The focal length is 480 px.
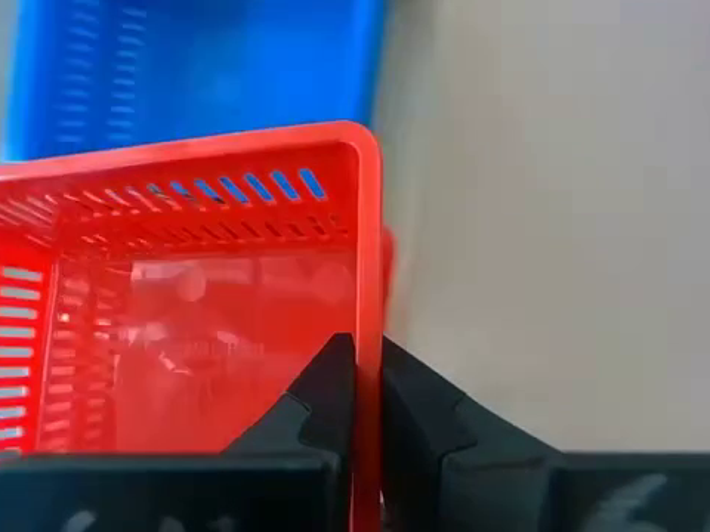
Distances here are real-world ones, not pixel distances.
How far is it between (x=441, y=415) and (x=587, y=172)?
1.059 feet

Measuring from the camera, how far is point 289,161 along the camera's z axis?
0.11m

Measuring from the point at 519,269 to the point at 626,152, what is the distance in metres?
0.10

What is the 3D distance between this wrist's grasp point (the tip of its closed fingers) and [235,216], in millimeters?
60

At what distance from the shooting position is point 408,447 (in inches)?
2.77

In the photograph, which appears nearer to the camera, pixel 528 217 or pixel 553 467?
pixel 553 467

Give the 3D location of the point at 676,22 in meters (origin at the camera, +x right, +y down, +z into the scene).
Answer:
(0.208, -0.158, 0.328)

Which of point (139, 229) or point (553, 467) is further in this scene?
point (139, 229)

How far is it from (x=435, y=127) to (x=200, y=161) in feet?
0.94

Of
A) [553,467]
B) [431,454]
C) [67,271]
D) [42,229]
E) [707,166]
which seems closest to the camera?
[553,467]

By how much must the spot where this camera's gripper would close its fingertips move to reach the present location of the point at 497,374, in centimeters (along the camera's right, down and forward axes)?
(10.3, 6.0, 25.0)

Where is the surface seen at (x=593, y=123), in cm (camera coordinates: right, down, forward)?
(16.3, -9.8, 34.2)

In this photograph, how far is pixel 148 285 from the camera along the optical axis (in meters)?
0.17

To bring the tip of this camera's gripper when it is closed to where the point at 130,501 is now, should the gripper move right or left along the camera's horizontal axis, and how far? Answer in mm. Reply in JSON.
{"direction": "left", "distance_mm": 18}

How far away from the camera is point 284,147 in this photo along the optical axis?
106mm

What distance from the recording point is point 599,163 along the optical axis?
34.1 cm

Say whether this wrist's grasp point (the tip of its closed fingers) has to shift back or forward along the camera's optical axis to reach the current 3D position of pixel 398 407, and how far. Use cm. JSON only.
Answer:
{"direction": "back", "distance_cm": 3.4}

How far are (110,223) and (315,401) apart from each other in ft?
0.36

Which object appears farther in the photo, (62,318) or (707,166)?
(707,166)

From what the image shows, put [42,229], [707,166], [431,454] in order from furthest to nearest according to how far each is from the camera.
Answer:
1. [707,166]
2. [42,229]
3. [431,454]

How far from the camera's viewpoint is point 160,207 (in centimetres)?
13.8

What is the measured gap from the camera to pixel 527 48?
0.35 m

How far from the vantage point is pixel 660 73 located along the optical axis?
331 mm

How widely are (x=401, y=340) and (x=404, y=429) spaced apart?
31.0cm

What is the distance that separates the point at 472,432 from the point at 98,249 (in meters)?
0.16

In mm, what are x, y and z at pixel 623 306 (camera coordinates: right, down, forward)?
(181, 28, 337)

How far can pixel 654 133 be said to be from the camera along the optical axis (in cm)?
33.2
